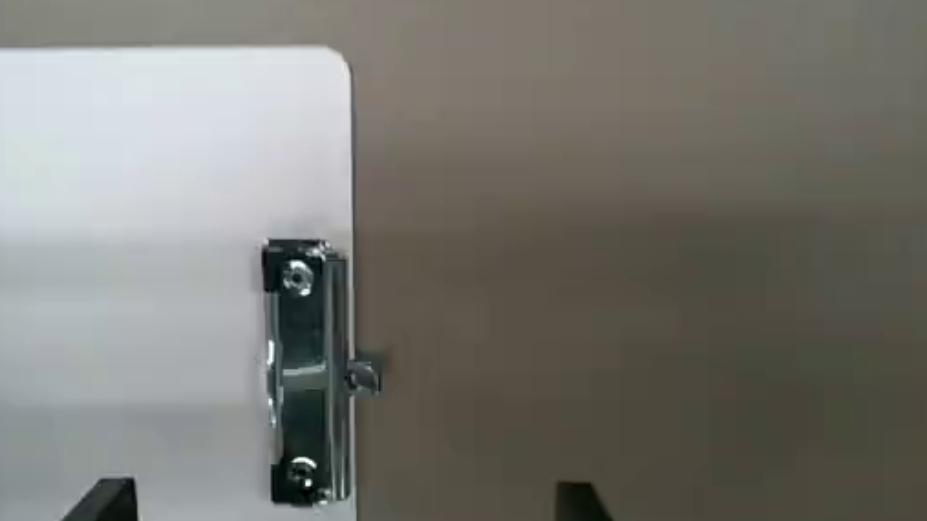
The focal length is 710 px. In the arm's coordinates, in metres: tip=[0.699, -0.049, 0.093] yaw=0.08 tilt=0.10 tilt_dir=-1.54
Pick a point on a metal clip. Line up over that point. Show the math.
Metal clip: at (315, 372)
Going straight down, the gripper lands at: (371, 343)
Error right in the image: about -0.019 m
Error up in the image: about -0.009 m
Image right, in the arm's axes = (cos(yaw), sin(yaw)) = (cos(0.08), sin(0.08)) = (0.997, 0.080)
Image up, in the arm's axes = (-sin(yaw), cos(yaw)) = (-0.080, 0.997)
Move = error right * image right + error up * image up = -0.019 * (0.997, 0.080) + (-0.009) * (-0.080, 0.997) = (-0.018, -0.010) m
Goal = tip + move = (0.699, -0.049) + (-0.018, -0.010) = (0.681, -0.059) m
Length of the move = sqrt((-0.018)^2 + (-0.010)^2) = 0.021 m
Already lined up (within 0.02 m)? 0.021 >= 0.02, so no
